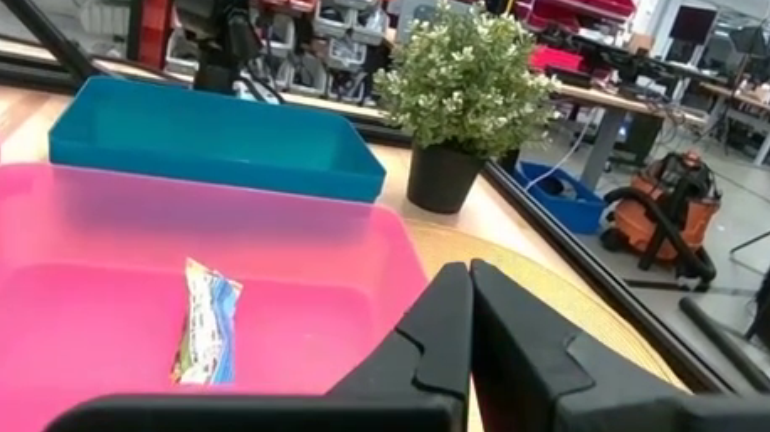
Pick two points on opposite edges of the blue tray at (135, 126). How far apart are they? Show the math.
Actual size ≈ 25.6 cm
Edge pixels: (60, 117), (373, 157)
Apparent size = √((373 − 60)² + (157 − 117)²) = 316 px
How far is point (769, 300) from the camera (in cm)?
239.5
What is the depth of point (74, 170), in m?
0.337
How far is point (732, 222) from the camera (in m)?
3.916
